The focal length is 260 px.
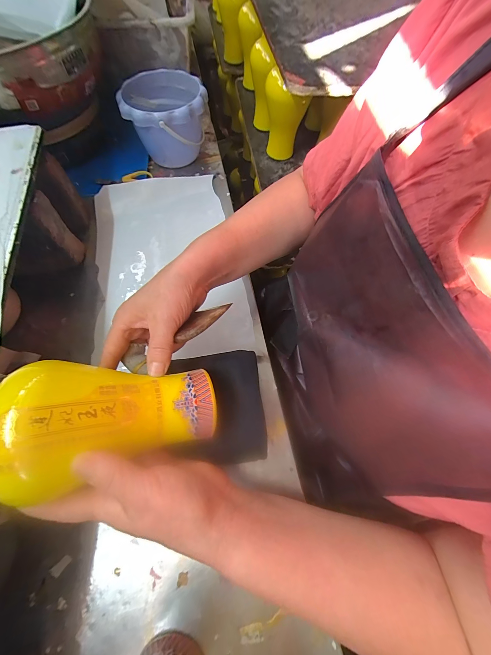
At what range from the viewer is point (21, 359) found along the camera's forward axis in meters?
0.340

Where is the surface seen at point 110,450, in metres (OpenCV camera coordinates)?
(-0.102, 0.092, 0.194)

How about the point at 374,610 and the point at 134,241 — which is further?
the point at 134,241

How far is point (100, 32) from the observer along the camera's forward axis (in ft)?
1.590

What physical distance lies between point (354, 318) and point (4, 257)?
1.202 ft

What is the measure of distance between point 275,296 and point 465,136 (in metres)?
0.290

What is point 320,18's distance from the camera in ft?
1.617

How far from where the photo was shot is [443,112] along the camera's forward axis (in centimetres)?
15.9

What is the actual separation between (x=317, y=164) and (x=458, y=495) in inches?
12.53

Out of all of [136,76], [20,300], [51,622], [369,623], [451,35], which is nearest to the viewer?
[451,35]

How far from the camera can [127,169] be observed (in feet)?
1.786

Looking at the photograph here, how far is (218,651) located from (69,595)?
0.161 meters

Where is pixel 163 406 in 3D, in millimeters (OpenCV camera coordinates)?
(-71, 68, 223)

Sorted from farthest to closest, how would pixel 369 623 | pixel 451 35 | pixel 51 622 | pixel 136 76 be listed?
pixel 136 76 → pixel 51 622 → pixel 369 623 → pixel 451 35

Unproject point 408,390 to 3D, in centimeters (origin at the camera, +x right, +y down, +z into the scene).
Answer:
(11.9, 4.6, 19.1)

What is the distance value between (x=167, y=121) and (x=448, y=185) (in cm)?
45.5

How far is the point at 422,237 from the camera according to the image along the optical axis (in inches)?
7.03

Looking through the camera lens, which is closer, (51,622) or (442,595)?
(442,595)

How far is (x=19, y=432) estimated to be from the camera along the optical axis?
6.36 inches

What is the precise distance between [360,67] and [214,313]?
49.9 centimetres

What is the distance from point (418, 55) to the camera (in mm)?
173

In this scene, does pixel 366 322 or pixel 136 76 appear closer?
pixel 366 322

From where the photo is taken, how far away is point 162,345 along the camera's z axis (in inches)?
9.47
